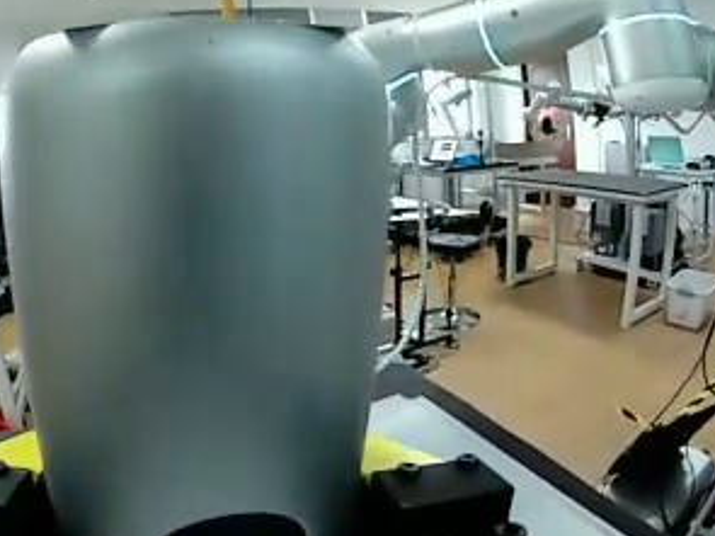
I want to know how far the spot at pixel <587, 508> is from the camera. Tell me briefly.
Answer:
I'd estimate 44 centimetres.
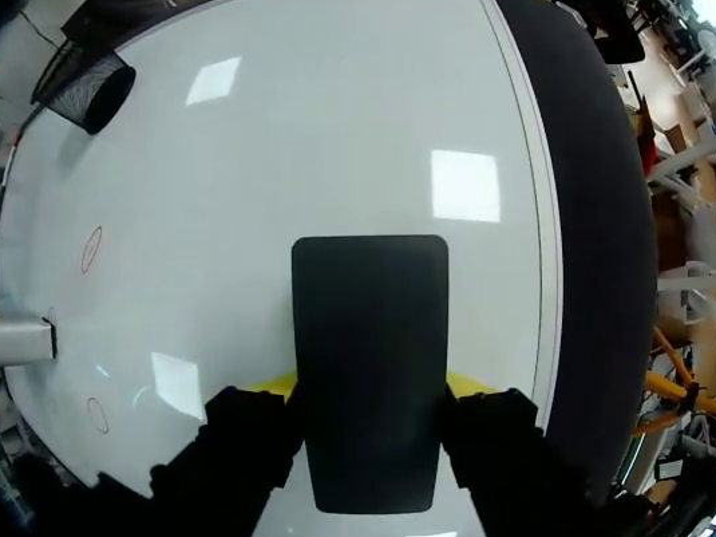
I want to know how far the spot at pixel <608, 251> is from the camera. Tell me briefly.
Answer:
I'd estimate 14 centimetres.
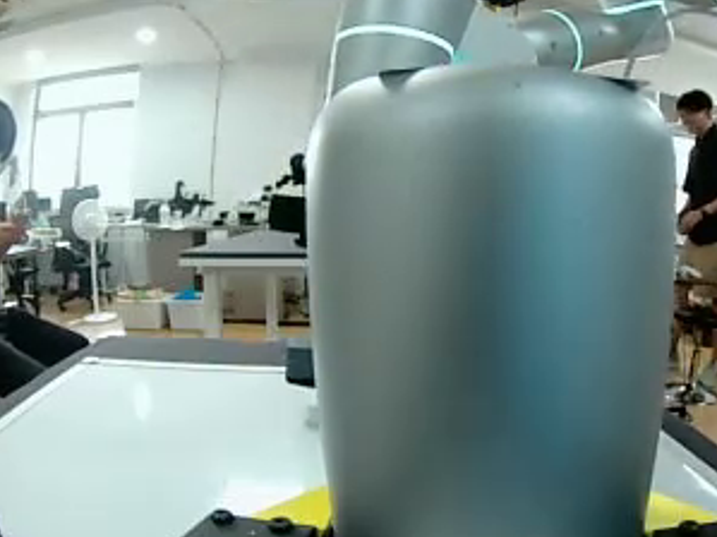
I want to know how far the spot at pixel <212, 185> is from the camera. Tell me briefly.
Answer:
I'd estimate 517 centimetres.
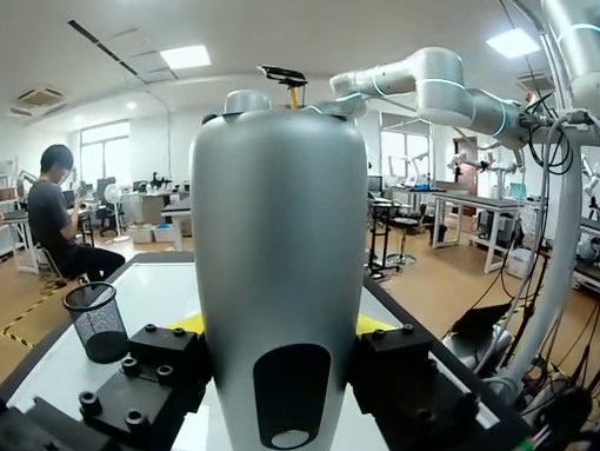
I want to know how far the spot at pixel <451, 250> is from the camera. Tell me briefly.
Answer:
I'd estimate 304 centimetres.
